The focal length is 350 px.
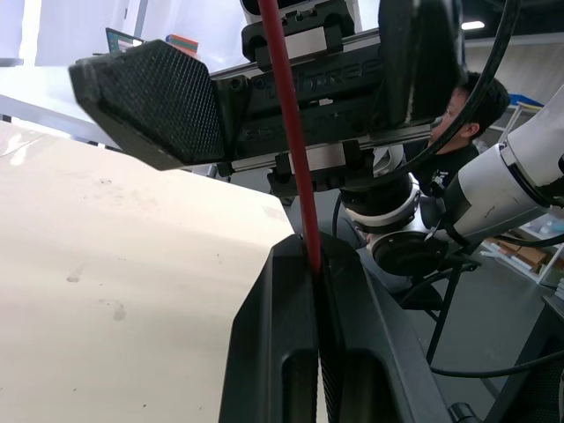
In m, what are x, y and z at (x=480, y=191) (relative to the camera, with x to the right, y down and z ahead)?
(0.163, -0.015, 0.279)

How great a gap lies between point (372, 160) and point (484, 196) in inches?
7.58

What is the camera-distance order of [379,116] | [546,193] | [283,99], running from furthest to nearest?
[546,193]
[379,116]
[283,99]

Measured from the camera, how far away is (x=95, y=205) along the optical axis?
457mm

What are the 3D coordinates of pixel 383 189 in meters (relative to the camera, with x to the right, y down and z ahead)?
(0.076, -0.016, 0.256)

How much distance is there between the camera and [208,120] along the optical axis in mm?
110

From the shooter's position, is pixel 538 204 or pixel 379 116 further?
pixel 538 204

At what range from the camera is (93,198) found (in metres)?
0.472

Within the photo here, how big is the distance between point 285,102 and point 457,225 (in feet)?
0.926

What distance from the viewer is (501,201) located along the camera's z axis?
26.7cm

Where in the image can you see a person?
(493, 99)

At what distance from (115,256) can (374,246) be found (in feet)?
0.876

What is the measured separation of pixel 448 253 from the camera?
0.308m

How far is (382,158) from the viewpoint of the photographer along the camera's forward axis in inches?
8.23

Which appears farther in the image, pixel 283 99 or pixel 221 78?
pixel 221 78

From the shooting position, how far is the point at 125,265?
35.9 cm

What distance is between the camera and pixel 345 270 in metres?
0.071

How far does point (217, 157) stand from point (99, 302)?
0.246 metres
